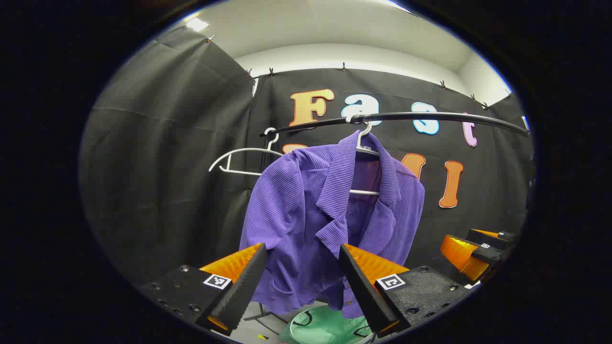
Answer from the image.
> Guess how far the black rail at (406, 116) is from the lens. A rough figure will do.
Roughly 24 cm
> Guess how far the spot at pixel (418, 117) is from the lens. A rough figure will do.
Roughly 22 cm
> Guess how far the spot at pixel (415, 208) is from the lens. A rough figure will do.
Roughly 28 cm
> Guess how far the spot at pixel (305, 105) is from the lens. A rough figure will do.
Roughly 86 cm
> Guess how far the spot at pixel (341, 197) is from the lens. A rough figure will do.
Roughly 27 cm
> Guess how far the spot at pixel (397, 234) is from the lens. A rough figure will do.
Roughly 28 cm
